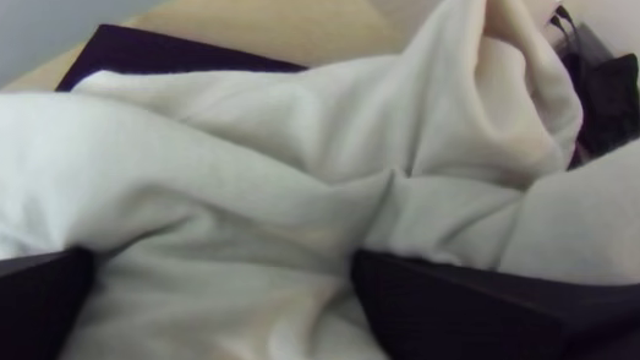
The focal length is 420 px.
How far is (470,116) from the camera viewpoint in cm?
8.7

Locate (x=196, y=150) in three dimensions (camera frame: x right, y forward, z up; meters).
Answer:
(-0.027, 0.090, 0.007)

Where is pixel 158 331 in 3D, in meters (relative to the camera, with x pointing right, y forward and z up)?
(-0.035, 0.086, -0.035)

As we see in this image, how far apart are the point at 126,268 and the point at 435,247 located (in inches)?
2.80

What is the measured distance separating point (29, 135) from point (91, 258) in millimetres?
36

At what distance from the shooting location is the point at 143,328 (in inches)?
3.38

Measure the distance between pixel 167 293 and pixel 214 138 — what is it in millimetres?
38

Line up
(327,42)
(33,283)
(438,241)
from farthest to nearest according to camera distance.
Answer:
(327,42), (438,241), (33,283)

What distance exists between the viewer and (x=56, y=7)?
0.732ft

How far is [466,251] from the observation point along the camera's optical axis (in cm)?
8.8

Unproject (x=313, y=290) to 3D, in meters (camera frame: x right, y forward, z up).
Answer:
(-0.001, 0.099, -0.027)

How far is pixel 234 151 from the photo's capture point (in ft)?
0.30

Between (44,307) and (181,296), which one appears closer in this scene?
(44,307)

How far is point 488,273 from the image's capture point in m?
0.07

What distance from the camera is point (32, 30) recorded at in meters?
0.22

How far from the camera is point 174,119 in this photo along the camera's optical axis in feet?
0.33

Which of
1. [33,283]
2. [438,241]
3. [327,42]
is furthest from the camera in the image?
[327,42]

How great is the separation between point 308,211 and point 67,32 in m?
0.25

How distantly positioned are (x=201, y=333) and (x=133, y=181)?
0.124 ft

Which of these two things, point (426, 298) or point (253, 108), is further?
point (253, 108)

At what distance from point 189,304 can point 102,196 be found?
0.03 m

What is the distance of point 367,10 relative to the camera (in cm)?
20.4

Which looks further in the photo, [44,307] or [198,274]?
[198,274]
